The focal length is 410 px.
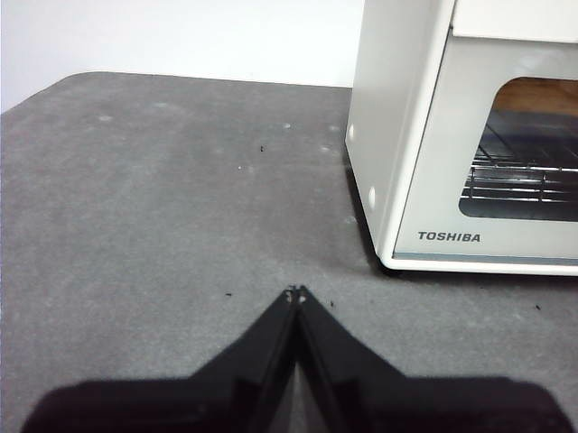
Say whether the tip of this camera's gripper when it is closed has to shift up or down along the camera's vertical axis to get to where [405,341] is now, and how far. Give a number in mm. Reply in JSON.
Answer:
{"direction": "down", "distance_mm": 48}

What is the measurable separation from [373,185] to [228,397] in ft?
0.86

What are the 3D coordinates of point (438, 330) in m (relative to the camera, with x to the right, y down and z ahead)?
(0.092, 0.074, 0.266)

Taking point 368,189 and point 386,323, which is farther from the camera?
point 368,189

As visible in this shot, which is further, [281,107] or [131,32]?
[131,32]

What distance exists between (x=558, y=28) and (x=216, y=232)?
26.1 cm

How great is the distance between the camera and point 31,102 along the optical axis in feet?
1.84

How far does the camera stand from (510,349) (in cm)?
25.7

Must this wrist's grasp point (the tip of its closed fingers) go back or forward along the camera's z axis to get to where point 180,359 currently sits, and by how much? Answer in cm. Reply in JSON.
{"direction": "forward", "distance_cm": 11.5}

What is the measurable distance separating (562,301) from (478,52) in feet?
0.65

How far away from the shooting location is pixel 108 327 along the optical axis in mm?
254

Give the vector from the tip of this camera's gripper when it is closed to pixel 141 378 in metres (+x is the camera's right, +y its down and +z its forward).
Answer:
(-0.086, 0.059, 0.103)

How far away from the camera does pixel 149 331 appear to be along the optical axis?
25.3cm

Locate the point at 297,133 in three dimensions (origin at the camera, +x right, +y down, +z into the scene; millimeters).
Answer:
(2, -108, 528)

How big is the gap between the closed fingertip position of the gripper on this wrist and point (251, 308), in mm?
157

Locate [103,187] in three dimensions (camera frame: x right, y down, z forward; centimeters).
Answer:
(-18.1, -2.8, 38.8)

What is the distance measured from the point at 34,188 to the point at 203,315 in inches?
9.10

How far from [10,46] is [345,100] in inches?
21.71

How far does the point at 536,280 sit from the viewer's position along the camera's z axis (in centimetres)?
31.2

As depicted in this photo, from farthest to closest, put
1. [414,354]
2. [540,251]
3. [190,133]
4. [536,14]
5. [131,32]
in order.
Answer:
[131,32] → [190,133] → [540,251] → [414,354] → [536,14]

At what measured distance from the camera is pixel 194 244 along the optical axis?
12.85 inches

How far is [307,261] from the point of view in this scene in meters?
0.32

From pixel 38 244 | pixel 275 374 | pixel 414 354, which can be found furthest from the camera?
pixel 38 244

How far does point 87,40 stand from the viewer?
2.199 ft

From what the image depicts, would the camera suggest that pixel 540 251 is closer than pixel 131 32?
Yes

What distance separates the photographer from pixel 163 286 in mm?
285

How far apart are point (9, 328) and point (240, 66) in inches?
21.89
